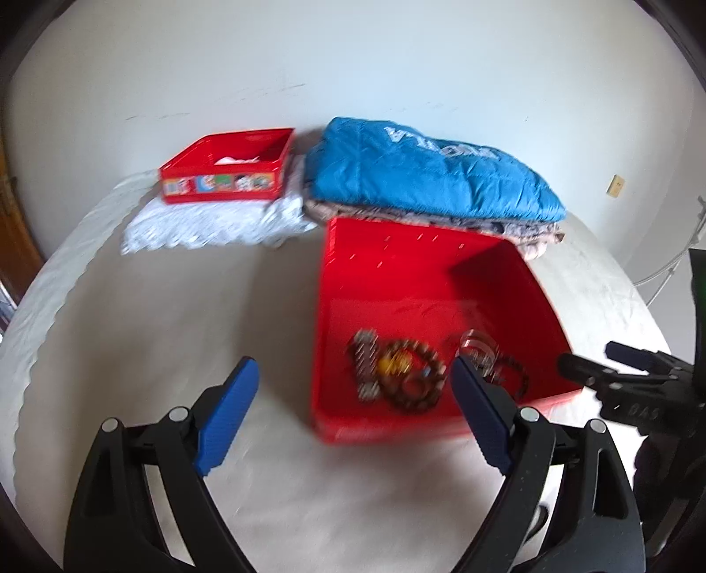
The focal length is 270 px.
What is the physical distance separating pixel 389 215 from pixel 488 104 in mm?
452

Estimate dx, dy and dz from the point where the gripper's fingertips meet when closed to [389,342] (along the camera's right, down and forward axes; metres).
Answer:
(0.036, 0.018, 0.141)

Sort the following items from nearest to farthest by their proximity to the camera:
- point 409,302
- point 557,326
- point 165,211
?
point 557,326
point 409,302
point 165,211

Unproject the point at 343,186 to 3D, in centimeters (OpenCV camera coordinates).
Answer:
(-1.5, -14.5, 36.0)

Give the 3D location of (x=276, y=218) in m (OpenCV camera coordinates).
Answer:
(-0.111, -0.103, 0.370)

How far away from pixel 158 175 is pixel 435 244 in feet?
2.250

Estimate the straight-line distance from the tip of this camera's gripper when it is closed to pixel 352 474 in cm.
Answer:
12.3

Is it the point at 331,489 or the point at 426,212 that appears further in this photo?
the point at 426,212

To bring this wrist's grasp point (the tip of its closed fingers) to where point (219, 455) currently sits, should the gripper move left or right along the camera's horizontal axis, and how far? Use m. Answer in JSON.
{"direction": "left", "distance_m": 0.043}

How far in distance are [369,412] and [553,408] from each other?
0.215 m

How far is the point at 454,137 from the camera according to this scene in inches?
22.06

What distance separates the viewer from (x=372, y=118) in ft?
1.733

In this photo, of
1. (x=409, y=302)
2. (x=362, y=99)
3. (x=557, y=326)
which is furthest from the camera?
(x=362, y=99)

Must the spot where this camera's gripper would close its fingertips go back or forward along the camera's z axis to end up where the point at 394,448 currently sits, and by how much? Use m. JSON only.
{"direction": "forward", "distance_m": 0.067}

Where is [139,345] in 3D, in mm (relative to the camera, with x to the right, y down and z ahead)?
(-238, 61, 226)

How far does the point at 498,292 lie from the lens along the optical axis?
1.118 feet

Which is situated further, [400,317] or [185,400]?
[400,317]

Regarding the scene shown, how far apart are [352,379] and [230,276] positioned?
196mm

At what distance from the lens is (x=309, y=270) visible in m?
0.333

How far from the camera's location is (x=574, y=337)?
30.0 cm

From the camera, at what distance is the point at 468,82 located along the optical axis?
1.489 ft

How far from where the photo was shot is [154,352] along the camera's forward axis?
22.4cm

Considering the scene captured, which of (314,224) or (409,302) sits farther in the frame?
(314,224)

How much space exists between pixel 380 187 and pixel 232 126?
430 millimetres

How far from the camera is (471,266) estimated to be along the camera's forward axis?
0.359 metres

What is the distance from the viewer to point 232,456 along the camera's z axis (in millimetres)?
175

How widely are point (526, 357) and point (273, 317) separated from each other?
0.968ft
